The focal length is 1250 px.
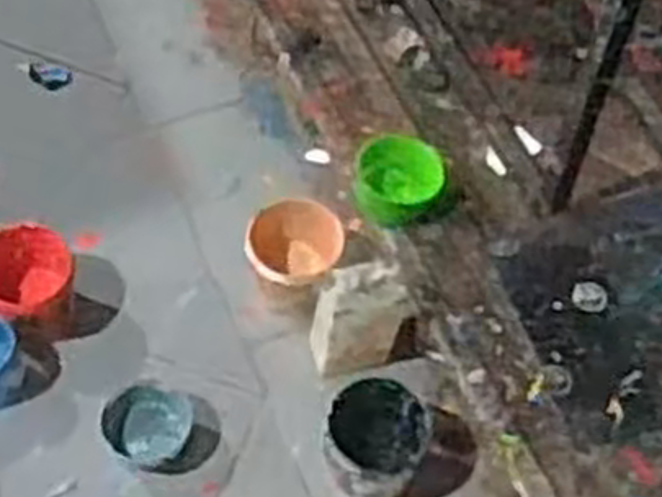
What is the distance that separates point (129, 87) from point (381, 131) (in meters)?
0.449

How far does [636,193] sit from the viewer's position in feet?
5.561

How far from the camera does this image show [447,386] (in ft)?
5.358

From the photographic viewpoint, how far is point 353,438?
1518mm

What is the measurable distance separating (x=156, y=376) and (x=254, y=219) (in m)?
0.253

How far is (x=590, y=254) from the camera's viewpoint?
1.647 meters

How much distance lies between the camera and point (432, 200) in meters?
1.640

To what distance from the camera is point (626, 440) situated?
151.0cm

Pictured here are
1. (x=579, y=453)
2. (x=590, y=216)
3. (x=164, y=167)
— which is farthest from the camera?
(x=164, y=167)

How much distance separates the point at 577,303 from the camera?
160.8 centimetres

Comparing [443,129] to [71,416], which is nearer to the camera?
[71,416]

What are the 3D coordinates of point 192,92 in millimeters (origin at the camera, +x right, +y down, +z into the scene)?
(-220, -247, 1976)

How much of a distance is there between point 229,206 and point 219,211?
0.016 metres

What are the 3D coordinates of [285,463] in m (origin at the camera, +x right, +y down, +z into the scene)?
(-0.058, 0.273, 1.584)

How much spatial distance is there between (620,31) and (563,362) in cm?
42.0

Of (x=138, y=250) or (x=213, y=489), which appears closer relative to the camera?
(x=213, y=489)

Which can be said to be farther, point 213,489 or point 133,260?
point 133,260

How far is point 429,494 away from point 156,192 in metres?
0.607

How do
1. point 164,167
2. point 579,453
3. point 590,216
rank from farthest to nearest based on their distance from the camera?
point 164,167, point 590,216, point 579,453

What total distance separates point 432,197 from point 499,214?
10.8cm

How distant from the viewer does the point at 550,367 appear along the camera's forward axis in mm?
1562

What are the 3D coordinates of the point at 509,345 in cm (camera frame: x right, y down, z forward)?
(22.2, 12.2, 157.2)

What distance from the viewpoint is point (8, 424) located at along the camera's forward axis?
5.237 feet
